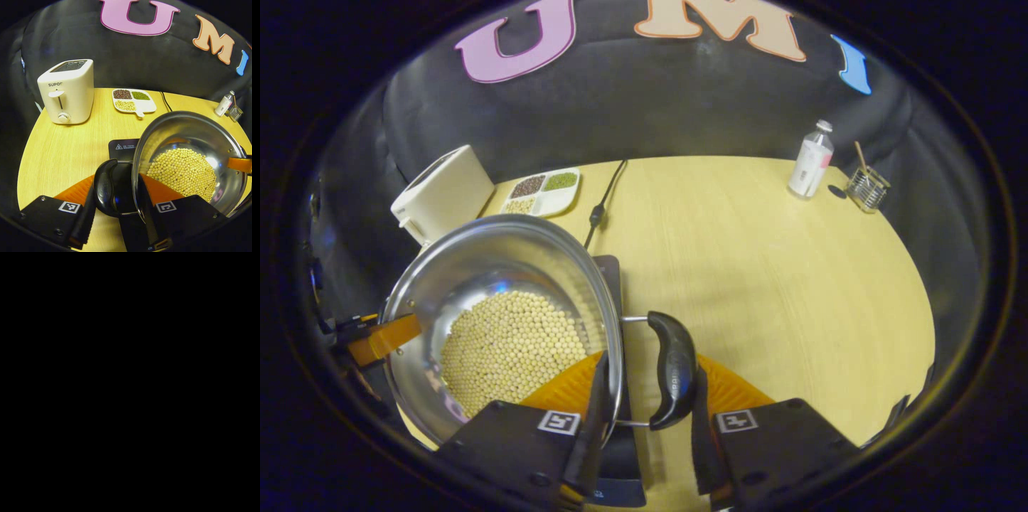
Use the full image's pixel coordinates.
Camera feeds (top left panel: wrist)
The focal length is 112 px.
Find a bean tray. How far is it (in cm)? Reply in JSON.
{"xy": [134, 99], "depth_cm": 40.4}
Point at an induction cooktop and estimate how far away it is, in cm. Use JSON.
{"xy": [123, 145], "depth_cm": 26.0}
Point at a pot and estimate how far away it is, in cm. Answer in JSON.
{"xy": [192, 154], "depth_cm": 20.6}
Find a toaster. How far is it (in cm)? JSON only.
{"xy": [67, 91], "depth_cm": 21.9}
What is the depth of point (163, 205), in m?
0.06
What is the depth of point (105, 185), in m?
0.10
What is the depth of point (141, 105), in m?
0.39
